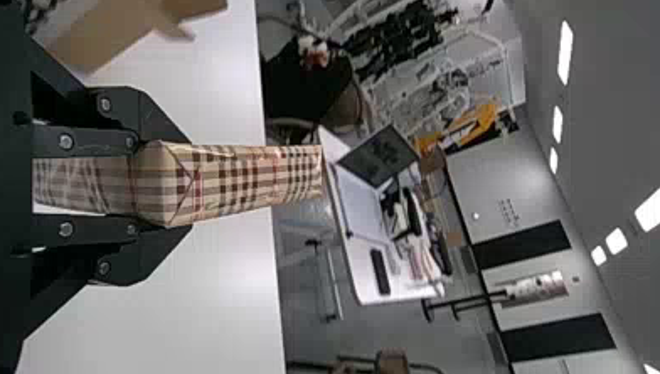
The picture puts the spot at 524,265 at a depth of 28.9 ft.
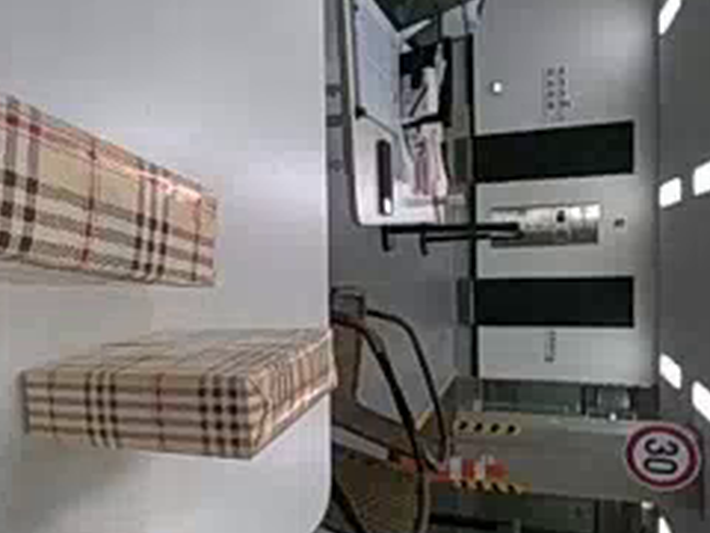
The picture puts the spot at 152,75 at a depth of 1.2 ft.
